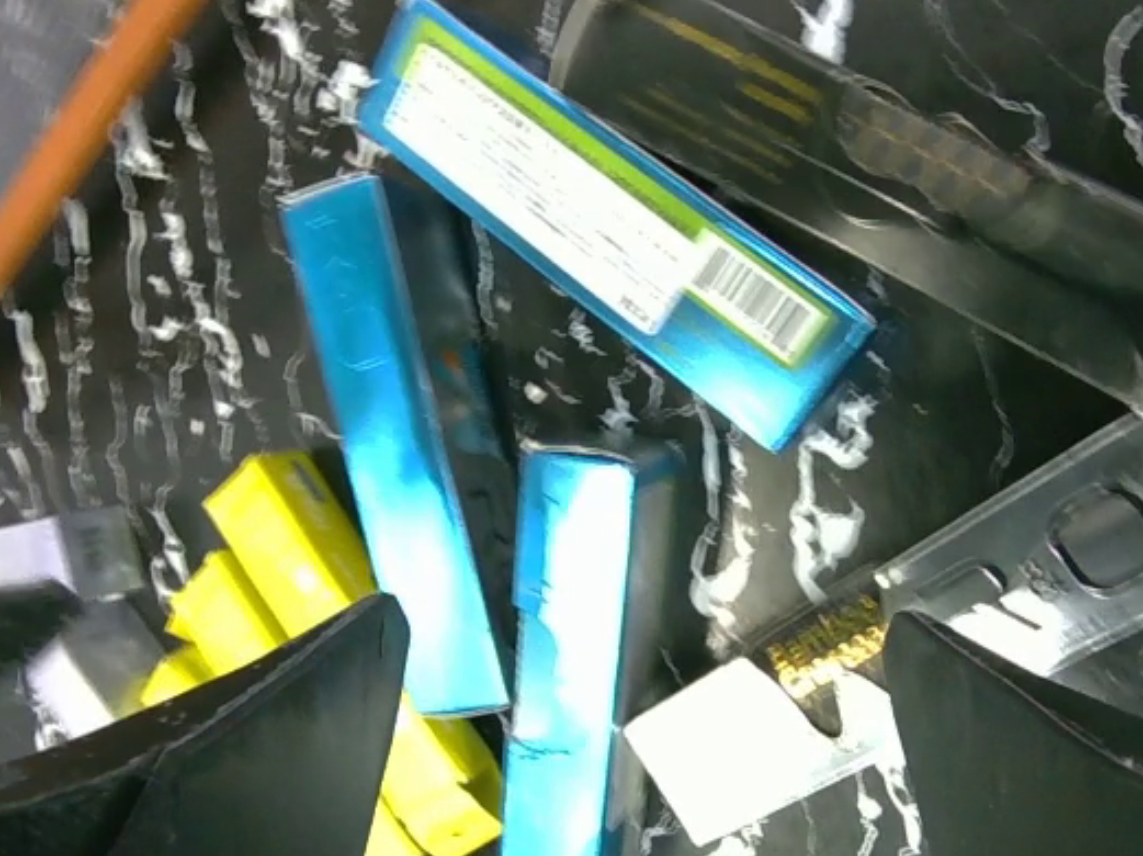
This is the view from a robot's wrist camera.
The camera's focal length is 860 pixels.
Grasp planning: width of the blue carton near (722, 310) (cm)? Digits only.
4.7
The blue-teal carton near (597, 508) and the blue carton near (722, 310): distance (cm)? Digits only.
7.1
